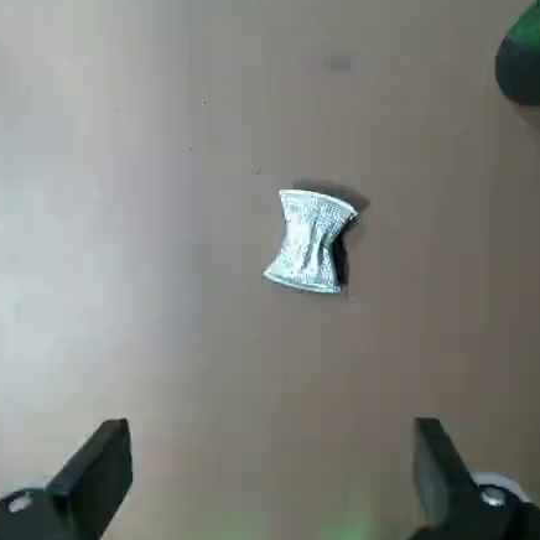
**Question:** How much farther forward along the gripper's pointing direction is the silver cloth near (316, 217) than the fingertips?
A: 232 mm
B: 130 mm
C: 414 mm
**Answer:** C

**Question:** What vertical correction in the tool frame aligns the tool tip with the silver cloth?
A: down 52 mm
B: up 52 mm
**Answer:** B

**Question:** I need to line up with the silver cloth. How far sideways?
A: right 23 mm
B: left 23 mm
**Answer:** A

